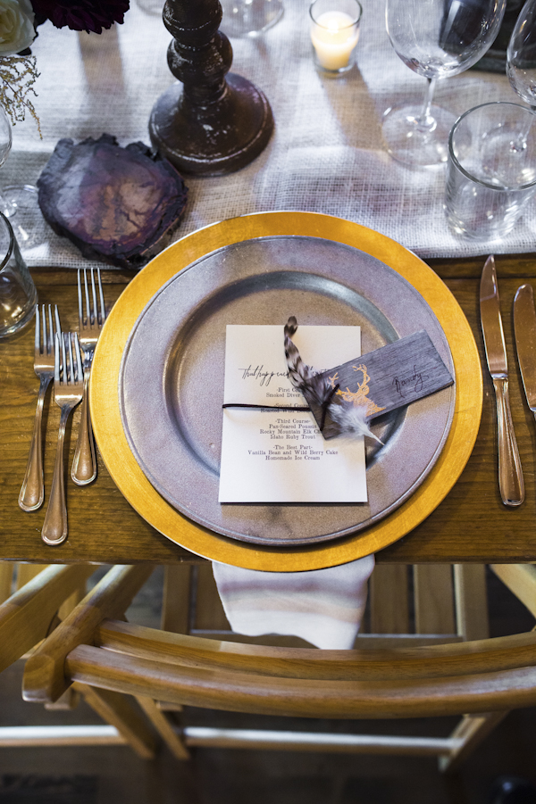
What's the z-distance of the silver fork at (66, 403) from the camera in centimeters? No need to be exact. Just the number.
68
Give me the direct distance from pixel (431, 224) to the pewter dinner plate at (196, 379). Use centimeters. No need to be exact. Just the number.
28
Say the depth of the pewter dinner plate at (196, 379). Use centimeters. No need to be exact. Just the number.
67
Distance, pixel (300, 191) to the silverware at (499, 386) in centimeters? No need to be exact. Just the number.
28
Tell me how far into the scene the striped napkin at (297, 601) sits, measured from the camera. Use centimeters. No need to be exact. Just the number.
63
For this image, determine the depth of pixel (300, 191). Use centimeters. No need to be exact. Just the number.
78
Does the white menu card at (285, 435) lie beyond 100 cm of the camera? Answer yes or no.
no
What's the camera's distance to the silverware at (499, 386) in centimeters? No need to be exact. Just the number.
67
